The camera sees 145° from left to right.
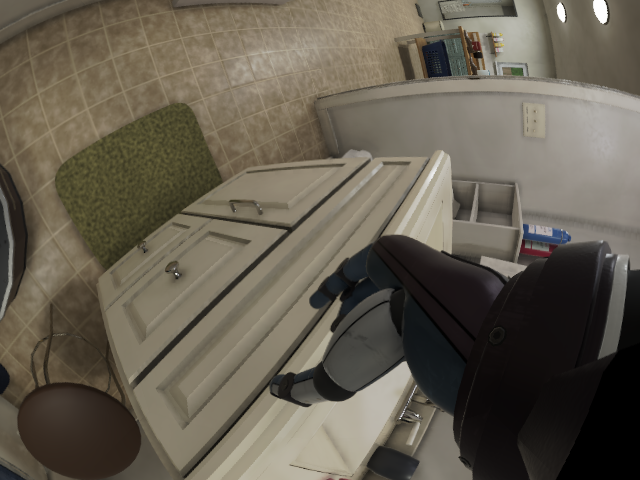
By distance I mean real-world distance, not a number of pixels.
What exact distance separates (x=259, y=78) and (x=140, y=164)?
28.56 inches

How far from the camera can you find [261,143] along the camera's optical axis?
1161 millimetres

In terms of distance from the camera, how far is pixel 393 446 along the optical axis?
481 mm

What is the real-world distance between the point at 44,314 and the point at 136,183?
600mm

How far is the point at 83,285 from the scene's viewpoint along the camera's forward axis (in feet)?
1.969

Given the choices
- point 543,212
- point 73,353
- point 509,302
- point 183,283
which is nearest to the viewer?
point 509,302

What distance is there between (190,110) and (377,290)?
3.419 ft

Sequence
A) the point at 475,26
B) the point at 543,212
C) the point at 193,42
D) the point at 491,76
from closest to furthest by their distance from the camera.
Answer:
1. the point at 193,42
2. the point at 491,76
3. the point at 543,212
4. the point at 475,26

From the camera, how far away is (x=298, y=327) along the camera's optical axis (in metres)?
0.245

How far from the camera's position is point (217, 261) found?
0.399 meters

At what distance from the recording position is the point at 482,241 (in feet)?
2.901

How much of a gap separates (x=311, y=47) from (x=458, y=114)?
1006mm

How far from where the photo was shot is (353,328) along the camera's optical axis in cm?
7.7

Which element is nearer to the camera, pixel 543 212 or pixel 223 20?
pixel 223 20

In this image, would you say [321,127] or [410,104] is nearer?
[410,104]

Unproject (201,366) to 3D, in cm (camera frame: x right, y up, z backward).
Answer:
(-12.7, -13.6, -22.8)

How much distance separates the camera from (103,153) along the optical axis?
600mm

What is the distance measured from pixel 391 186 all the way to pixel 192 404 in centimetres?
45.9

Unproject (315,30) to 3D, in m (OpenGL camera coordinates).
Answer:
(-0.030, 1.405, -1.291)

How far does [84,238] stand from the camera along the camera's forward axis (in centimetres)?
58.9

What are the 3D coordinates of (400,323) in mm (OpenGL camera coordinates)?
(24, -25, -70)

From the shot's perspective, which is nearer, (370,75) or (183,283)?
(183,283)

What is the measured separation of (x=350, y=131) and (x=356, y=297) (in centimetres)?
144.6
